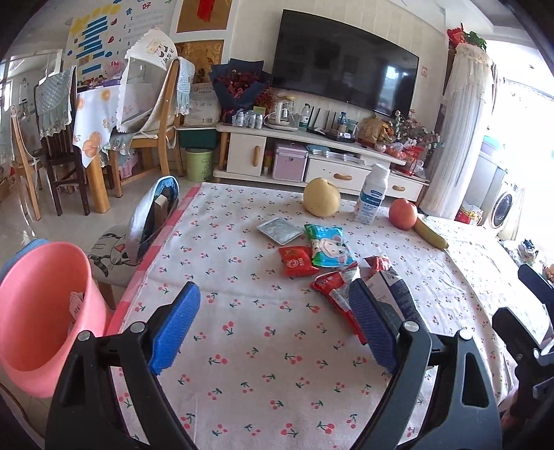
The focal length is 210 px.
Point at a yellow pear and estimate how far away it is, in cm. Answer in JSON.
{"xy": [321, 197], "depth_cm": 41.5}
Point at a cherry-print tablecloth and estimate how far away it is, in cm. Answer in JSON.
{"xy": [242, 332], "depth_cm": 21.1}
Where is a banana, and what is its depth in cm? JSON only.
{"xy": [431, 234], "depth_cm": 42.2}
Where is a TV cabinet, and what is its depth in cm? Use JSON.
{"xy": [311, 159], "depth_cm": 139.8}
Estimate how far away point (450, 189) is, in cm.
136.9
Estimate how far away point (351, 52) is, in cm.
114.4
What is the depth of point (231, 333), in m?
0.21
